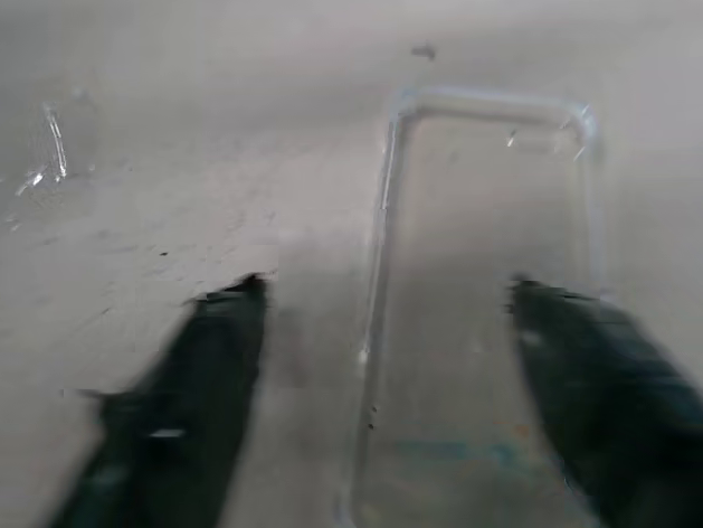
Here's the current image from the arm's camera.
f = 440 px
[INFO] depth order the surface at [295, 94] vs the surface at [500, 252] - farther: the surface at [295, 94]
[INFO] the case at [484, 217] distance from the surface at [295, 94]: 7.3 cm
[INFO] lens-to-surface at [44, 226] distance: 12.7 cm
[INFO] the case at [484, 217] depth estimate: 12.8 cm
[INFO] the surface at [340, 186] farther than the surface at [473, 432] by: 3.2 cm
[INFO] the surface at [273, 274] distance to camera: 12.1 cm
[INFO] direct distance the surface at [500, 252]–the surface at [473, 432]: 5.0 cm
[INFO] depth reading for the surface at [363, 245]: 12.5 cm
